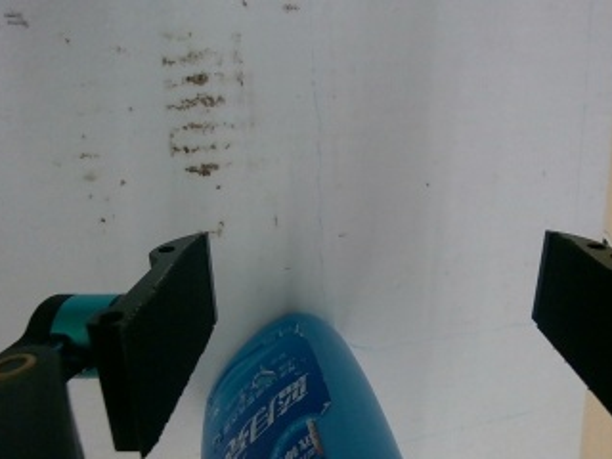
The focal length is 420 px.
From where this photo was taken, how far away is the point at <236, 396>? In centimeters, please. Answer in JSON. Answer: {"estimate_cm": 20.1}
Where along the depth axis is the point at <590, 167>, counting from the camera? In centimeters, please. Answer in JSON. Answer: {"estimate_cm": 26.4}
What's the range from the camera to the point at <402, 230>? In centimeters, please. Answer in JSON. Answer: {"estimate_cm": 24.6}
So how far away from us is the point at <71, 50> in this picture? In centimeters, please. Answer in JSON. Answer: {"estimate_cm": 19.9}
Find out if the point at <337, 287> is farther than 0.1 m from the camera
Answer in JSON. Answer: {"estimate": true}
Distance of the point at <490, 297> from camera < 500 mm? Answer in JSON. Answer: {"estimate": true}
